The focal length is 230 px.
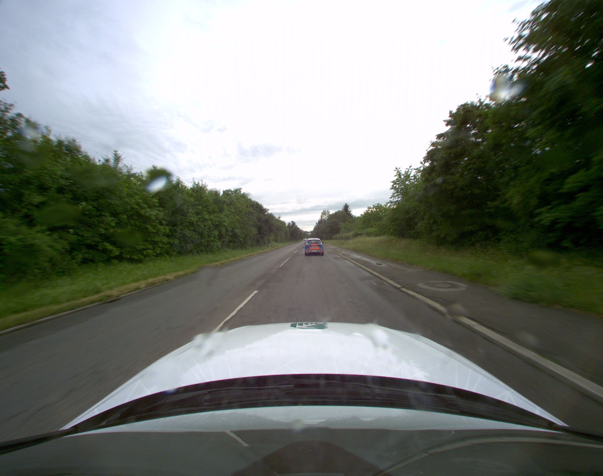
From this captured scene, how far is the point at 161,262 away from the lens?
607 inches

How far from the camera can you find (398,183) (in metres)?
20.6

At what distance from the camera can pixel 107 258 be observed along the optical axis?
1312 cm

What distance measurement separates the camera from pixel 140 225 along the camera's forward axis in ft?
48.1

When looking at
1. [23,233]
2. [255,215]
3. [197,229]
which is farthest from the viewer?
[255,215]

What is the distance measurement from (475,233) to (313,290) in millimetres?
10666

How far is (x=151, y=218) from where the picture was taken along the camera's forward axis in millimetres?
14839

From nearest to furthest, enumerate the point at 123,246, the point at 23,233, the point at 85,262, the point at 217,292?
1. the point at 217,292
2. the point at 23,233
3. the point at 85,262
4. the point at 123,246

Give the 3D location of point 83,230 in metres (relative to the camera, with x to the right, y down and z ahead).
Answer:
(-11.77, -0.32, 11.97)

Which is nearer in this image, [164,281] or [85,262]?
[164,281]

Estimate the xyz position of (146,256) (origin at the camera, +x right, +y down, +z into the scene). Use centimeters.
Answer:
(-1073, 131, 1517)

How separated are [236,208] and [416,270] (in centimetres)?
3229

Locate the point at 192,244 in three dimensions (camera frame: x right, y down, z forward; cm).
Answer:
(-1045, 70, 2087)

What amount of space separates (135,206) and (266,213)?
1264 inches

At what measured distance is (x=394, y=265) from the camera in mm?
11093

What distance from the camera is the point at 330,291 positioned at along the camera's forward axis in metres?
6.49

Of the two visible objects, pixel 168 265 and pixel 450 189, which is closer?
pixel 450 189

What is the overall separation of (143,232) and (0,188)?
246 inches

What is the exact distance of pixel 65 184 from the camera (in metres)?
10.4

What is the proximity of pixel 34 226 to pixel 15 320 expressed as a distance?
7.63 metres

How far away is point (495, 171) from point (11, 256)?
1932 cm

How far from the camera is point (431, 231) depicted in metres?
14.8

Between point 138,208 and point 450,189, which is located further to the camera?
point 138,208
